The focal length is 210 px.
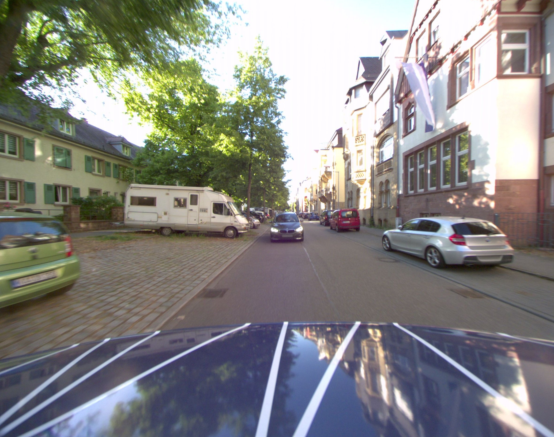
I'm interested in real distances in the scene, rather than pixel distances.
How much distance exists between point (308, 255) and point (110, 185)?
2109 centimetres

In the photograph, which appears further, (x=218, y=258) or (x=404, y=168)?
(x=404, y=168)

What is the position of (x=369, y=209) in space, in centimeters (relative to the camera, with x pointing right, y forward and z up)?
(833, 1867, 79)

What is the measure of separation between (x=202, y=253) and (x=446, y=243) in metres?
8.05

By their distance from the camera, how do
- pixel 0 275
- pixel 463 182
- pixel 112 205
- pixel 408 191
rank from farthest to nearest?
1. pixel 112 205
2. pixel 408 191
3. pixel 463 182
4. pixel 0 275

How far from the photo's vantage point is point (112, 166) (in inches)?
812

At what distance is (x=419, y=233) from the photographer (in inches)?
258

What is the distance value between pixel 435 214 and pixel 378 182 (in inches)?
288

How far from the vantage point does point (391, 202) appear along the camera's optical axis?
604 inches

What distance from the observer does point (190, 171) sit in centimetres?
1830

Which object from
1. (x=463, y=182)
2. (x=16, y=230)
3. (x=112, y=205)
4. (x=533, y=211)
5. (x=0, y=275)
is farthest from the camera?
(x=112, y=205)

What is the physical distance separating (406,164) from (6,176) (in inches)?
950

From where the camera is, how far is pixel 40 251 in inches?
135

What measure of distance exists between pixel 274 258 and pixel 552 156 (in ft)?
34.3

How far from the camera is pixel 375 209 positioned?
17.8 m

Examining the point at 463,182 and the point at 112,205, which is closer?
the point at 463,182

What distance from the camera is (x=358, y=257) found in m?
7.68

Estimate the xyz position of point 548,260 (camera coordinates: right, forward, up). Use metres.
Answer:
(8.02, 5.95, -1.23)

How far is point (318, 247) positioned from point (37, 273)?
844cm

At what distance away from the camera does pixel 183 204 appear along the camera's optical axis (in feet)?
45.3

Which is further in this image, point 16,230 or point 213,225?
point 213,225

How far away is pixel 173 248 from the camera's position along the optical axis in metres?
9.52

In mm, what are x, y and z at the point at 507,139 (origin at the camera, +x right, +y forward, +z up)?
(8502, 7438, 2924)
